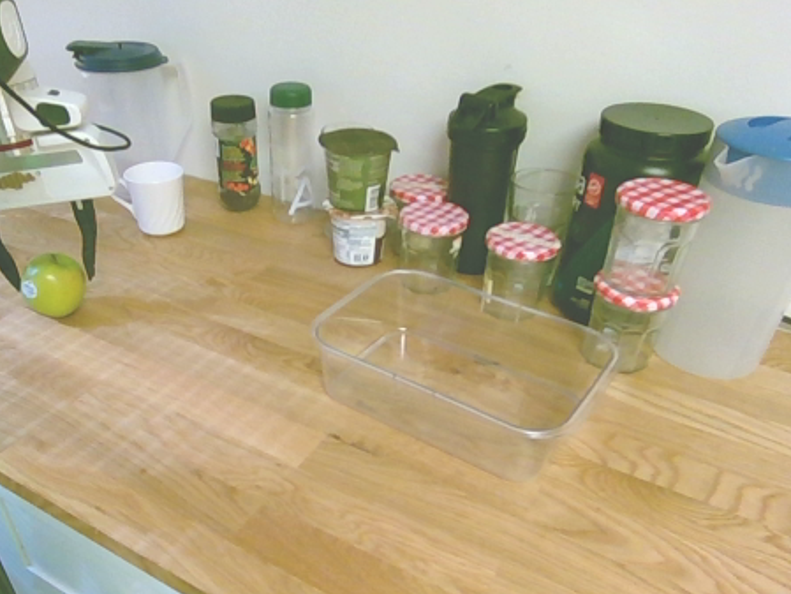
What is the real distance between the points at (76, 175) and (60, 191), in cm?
2.6
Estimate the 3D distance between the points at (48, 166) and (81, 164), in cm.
3.5
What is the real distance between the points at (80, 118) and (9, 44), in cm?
11.1
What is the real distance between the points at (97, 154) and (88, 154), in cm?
1.0
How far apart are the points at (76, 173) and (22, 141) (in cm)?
6.0
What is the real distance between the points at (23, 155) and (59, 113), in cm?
6.7
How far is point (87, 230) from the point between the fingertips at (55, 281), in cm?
8.2
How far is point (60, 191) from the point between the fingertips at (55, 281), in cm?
11.7
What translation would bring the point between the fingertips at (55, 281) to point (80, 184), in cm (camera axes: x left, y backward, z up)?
-5.5, 7.4, 9.3
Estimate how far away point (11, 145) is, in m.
0.71
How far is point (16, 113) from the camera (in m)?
0.69
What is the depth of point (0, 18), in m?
0.58
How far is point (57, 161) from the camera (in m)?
0.74
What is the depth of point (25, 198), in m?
0.75
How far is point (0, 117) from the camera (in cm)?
68.2
